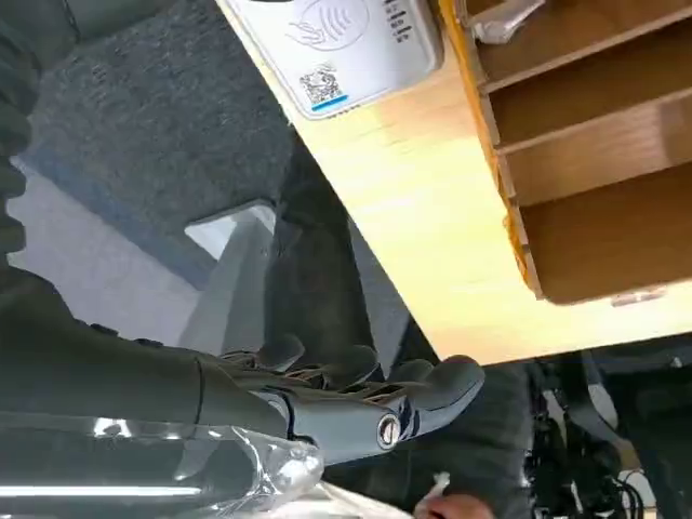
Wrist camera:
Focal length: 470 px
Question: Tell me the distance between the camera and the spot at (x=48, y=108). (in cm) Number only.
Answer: 120.1

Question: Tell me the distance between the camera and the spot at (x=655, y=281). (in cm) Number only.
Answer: 21.3

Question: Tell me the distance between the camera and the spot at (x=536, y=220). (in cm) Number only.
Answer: 25.9

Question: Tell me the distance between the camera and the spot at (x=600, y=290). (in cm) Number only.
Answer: 22.1

